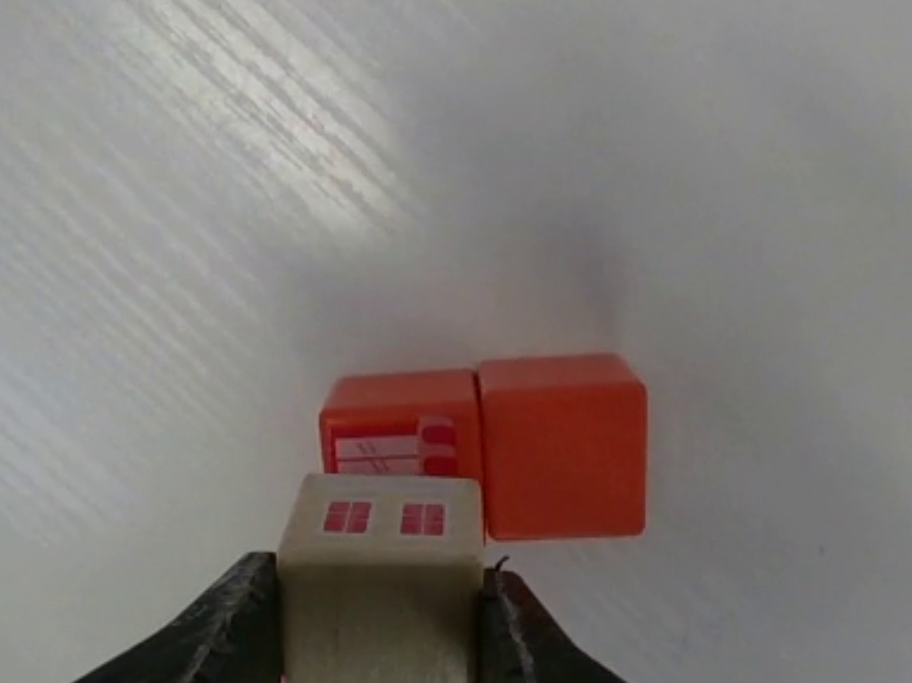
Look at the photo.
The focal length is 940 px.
1. Were the red-orange cube seen at column 565, row 417 and the tan cube seen at column 379, row 560 swapped, would the camera then see the tan cube seen at column 379, row 560 to the left or right of the red-orange cube seen at column 565, row 417?
right
2. If the tan cube seen at column 379, row 560 and the red-orange cube seen at column 565, row 417 swapped places, which one would move rightward in the picture, the tan cube seen at column 379, row 560 or the red-orange cube seen at column 565, row 417?
the tan cube
